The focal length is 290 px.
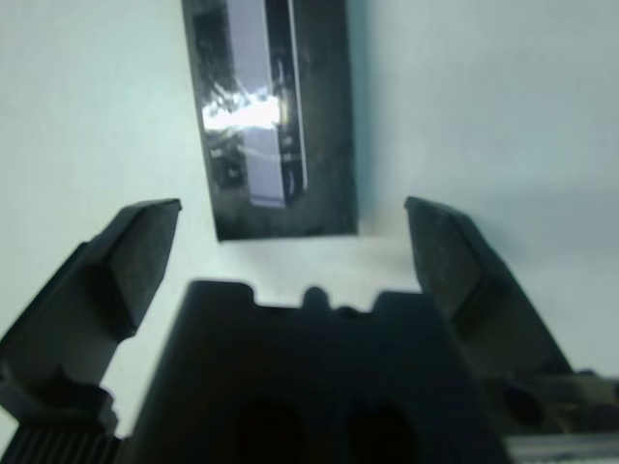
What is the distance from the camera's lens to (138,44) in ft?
0.410

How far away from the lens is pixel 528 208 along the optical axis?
107 millimetres

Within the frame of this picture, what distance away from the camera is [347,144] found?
104 mm

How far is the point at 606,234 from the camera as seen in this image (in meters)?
0.101

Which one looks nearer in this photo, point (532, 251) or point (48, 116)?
point (532, 251)

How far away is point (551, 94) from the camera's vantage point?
0.321ft

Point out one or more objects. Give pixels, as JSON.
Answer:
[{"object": "glossy silvery-purple strip", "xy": [253, 125]}]

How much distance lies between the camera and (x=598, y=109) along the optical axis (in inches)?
3.75

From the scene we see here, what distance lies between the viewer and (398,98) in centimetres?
10.8

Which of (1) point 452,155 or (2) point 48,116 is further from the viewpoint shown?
(2) point 48,116

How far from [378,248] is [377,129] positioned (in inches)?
1.92

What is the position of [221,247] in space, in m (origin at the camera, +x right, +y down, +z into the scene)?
(-0.035, 0.007, 0.138)

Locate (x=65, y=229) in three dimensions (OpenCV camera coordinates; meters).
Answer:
(-0.124, -0.002, 0.155)

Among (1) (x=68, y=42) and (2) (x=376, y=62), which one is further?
(1) (x=68, y=42)

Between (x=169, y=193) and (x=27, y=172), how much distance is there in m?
0.087

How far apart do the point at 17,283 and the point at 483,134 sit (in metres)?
0.258

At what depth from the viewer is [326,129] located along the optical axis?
0.339 feet

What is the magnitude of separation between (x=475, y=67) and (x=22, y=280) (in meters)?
0.256
